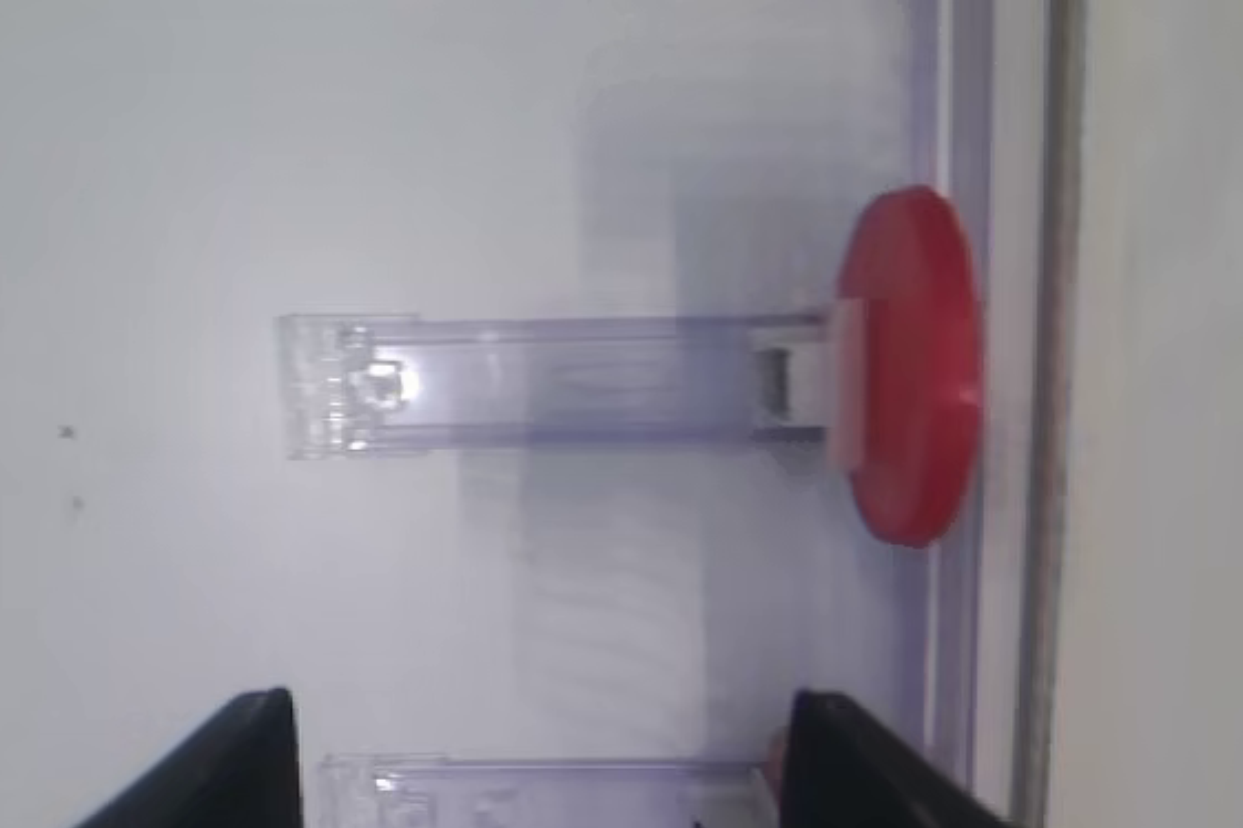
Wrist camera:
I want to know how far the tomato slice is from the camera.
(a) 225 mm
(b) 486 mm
a
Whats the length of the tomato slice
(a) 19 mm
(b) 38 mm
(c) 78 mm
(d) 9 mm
c
